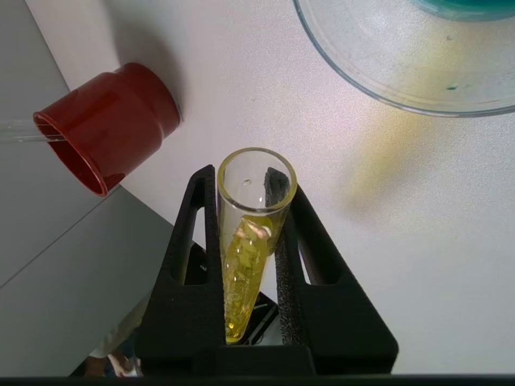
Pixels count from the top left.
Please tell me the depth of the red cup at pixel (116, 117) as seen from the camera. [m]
0.258
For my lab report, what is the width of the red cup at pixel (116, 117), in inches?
2.9
